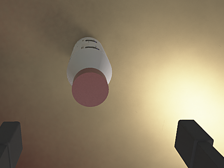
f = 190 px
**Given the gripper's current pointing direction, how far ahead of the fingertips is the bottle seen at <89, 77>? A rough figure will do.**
0.05 m

